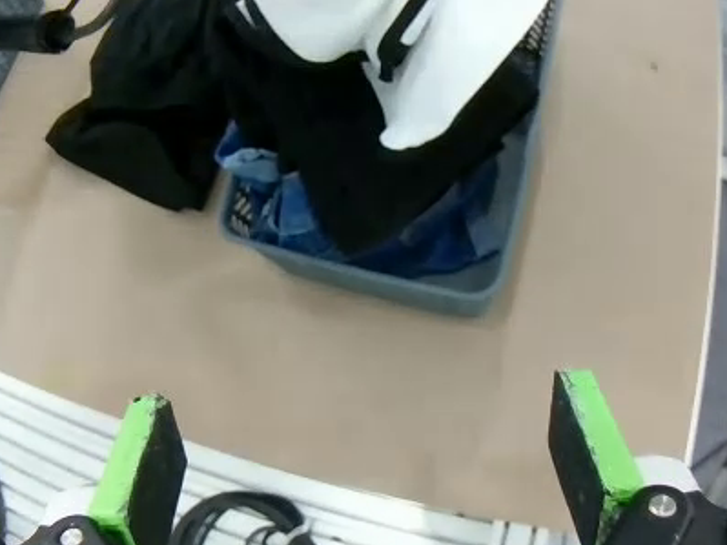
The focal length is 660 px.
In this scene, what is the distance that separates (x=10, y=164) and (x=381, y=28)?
1.815ft

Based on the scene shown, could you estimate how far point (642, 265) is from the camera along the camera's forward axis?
564 mm

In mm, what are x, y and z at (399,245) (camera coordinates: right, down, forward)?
(30, -22, 549)

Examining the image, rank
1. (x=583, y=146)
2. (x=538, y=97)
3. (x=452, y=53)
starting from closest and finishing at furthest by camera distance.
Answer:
(x=452, y=53)
(x=538, y=97)
(x=583, y=146)

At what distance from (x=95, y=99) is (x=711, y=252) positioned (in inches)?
25.11

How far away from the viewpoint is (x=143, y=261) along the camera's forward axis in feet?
2.12

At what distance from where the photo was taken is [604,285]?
565 millimetres

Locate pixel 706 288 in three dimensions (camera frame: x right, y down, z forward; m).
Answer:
(0.309, 0.018, 0.547)

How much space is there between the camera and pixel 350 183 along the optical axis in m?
0.45

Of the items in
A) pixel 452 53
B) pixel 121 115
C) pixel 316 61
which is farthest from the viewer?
pixel 121 115

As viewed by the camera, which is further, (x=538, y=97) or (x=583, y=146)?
(x=583, y=146)

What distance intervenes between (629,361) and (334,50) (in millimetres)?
364

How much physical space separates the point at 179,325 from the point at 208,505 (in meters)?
0.23

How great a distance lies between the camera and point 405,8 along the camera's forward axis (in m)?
0.35

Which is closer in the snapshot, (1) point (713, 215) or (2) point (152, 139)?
(1) point (713, 215)

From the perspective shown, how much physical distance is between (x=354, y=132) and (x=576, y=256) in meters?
0.25

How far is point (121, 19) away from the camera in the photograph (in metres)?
0.68

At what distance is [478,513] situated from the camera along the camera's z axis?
1.755 feet

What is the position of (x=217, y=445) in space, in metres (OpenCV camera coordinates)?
(-0.134, 0.159, 0.587)

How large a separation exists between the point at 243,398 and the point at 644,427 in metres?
0.36

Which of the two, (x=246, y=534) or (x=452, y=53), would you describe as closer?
(x=452, y=53)

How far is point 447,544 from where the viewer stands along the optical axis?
0.67m

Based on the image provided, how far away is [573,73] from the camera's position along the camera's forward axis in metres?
0.62
